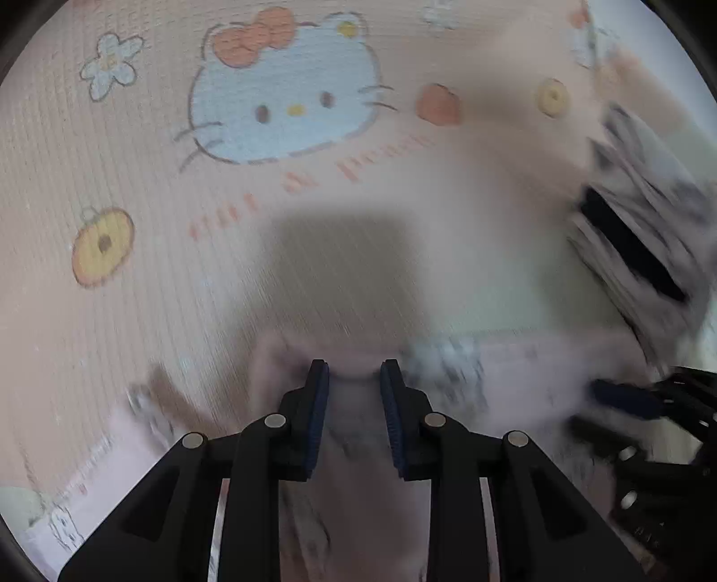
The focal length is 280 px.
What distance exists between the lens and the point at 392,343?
0.143 metres

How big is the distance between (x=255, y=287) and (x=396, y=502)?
0.137 meters

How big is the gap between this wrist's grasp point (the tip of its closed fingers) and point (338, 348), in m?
0.016

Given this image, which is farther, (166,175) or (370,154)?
(370,154)

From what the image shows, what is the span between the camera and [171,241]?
0.517 feet

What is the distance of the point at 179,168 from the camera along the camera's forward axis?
0.158 meters

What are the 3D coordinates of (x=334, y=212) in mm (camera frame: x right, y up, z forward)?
(-14, 60, 183)

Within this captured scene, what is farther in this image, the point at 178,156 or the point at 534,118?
the point at 534,118

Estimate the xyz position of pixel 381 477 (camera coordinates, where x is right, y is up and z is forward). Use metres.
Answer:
(0.012, -0.082, 0.109)

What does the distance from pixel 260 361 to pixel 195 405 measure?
0.145 feet

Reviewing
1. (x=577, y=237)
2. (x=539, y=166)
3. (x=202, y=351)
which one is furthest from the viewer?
(x=539, y=166)

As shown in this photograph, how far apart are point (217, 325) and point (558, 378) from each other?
0.687 ft

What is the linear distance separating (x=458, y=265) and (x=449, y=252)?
0.011 metres

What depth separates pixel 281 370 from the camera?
13.2cm

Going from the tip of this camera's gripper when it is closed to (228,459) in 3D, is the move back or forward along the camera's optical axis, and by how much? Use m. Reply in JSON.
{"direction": "back", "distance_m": 0.064}

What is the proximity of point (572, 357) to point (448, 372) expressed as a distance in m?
0.101

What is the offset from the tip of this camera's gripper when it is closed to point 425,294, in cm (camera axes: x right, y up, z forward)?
(4.2, 3.8, 2.8)

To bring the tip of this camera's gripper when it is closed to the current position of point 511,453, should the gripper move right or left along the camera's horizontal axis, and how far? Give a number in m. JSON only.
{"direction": "right", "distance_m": 0.046}

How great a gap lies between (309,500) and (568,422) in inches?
6.16

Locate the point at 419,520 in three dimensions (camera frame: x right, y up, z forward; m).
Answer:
(0.031, -0.105, 0.098)

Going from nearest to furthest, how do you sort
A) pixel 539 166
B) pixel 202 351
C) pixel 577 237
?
pixel 202 351 → pixel 577 237 → pixel 539 166

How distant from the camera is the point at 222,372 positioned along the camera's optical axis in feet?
0.419

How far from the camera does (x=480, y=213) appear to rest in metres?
0.198

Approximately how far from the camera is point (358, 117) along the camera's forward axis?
0.205 meters

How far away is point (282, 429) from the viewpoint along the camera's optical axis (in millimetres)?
75

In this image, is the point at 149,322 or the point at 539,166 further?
the point at 539,166

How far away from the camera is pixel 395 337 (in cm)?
14.4
